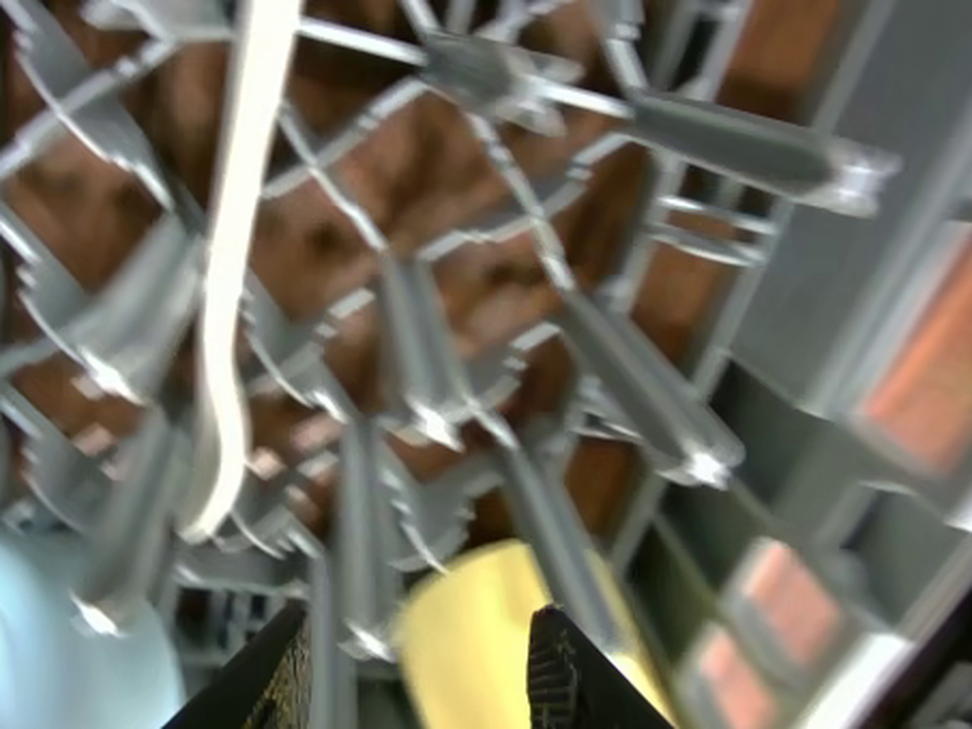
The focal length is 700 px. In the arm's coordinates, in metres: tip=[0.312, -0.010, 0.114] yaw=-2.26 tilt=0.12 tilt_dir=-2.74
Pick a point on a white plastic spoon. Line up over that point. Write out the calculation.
White plastic spoon: at (239, 256)
Spot straight below the gripper: (376, 311)
Error right in the image ≈ -0.031 m
Error up in the image ≈ 0.027 m
Image right, in the arm's axes = (cos(yaw), sin(yaw)) = (cos(-2.26), sin(-2.26)) = (-0.636, -0.772)
Image up, in the arm's axes = (-sin(yaw), cos(yaw)) = (0.772, -0.636)
Move = error right × image right + error up × image up = -0.031 × (-0.636, -0.772) + 0.027 × (0.772, -0.636) = (0.041, 0.007) m
Target = tip + move = (0.312, -0.010) + (0.041, 0.007) = (0.353, -0.003) m
Distance to move = √(0.041² + 0.007²) = 0.042 m
Lined up before the move (within 0.02 m)? 0.042 ≥ 0.02, so no
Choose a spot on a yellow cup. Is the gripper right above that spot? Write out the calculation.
Yellow cup: at (481, 633)
Spot straight below the gripper: (376, 311)
Error right in the image ≈ 0.026 m
Error up in the image ≈ -0.081 m
Image right, in the arm's axes = (cos(yaw), sin(yaw)) = (cos(-2.26), sin(-2.26)) = (-0.636, -0.772)
Image up, in the arm's axes = (-sin(yaw), cos(yaw)) = (0.772, -0.636)
Move = error right × image right + error up × image up = 0.026 × (-0.636, -0.772) + (-0.081) × (0.772, -0.636) = (-0.079, 0.031) m
Target = tip + move = (0.312, -0.010) + (-0.079, 0.031) = (0.233, 0.021) m
Distance to move = √((-0.079)² + 0.031²) = 0.085 m
Lined up (within 0.02 m)? 0.085 ≥ 0.02, so no
